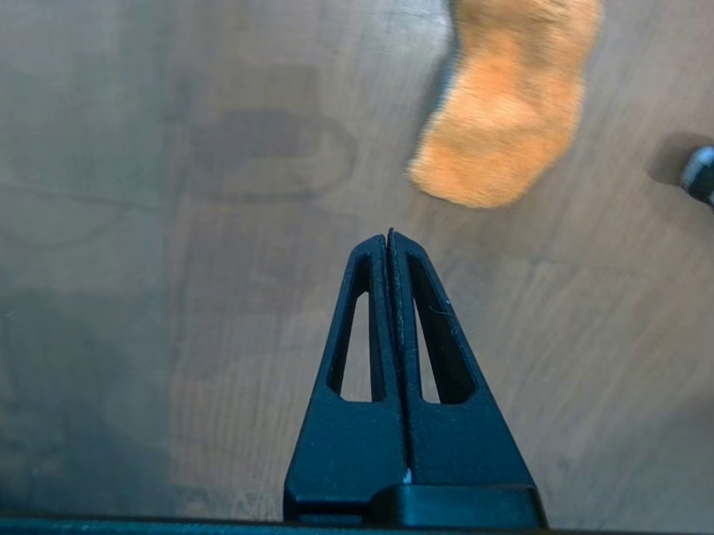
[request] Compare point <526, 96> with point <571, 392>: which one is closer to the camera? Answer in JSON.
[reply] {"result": "point <526, 96>"}
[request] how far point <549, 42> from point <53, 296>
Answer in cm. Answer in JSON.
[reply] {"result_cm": 38.4}
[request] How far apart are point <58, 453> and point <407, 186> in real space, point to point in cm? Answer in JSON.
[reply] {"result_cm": 41.3}
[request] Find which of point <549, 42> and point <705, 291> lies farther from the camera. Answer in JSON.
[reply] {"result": "point <705, 291>"}
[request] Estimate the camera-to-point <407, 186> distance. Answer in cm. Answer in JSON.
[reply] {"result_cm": 34.0}
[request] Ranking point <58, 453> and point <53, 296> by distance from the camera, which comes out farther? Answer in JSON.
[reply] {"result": "point <58, 453>"}
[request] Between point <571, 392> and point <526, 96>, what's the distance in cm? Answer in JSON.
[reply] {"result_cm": 29.5}
